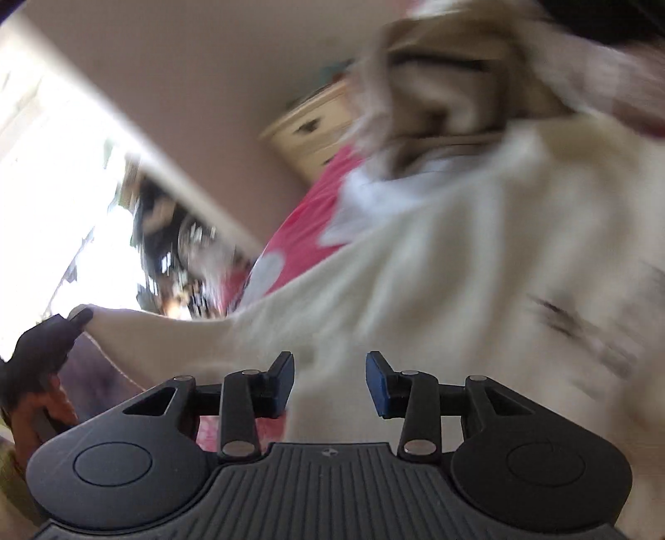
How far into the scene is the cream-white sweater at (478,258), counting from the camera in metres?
roughly 0.192 m

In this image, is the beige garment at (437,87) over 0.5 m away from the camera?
no

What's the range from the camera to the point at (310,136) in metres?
roughly 1.138 m

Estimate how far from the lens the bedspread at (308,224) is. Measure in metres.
roughly 0.431 m

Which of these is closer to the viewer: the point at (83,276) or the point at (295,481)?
the point at (295,481)

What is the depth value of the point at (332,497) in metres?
roughly 0.044 m

